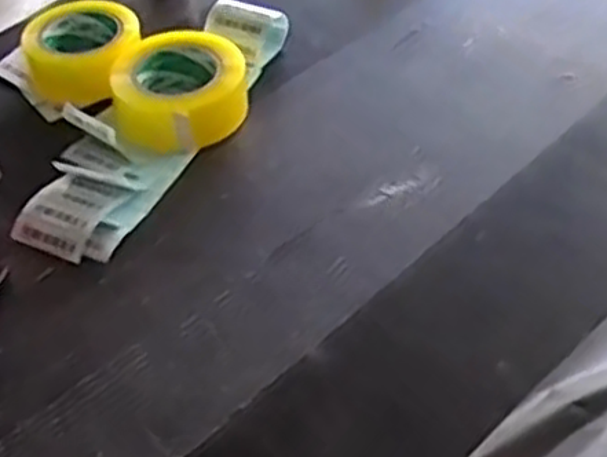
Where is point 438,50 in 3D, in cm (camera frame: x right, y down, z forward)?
(13.5, -18.0, 92.7)

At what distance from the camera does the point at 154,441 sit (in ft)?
1.978

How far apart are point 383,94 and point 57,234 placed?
332mm

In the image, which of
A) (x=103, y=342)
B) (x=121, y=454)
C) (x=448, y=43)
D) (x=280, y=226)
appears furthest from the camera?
(x=448, y=43)

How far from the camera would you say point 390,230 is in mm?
747

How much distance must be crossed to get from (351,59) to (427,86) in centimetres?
8.5

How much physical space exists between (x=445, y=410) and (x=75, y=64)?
0.487m

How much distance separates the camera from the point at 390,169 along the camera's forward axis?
79.3 cm

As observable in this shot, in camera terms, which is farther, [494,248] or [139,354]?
[494,248]

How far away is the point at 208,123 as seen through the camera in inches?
32.10

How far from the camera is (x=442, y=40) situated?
942 mm

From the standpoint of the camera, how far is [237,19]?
907 millimetres

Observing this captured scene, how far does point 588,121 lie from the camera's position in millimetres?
841

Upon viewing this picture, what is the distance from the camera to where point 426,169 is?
792 mm

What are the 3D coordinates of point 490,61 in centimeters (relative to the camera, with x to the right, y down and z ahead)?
(18.4, -16.6, 91.4)

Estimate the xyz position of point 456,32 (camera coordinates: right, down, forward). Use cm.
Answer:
(15.8, -20.4, 95.4)

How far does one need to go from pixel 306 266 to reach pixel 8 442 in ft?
0.847

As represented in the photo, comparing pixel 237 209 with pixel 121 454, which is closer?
pixel 121 454

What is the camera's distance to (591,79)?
890mm

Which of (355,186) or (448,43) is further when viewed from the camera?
(448,43)

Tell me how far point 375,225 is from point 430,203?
0.051 metres

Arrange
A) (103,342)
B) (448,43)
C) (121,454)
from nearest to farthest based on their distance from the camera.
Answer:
(121,454), (103,342), (448,43)

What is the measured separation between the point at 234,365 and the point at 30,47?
40.4 cm
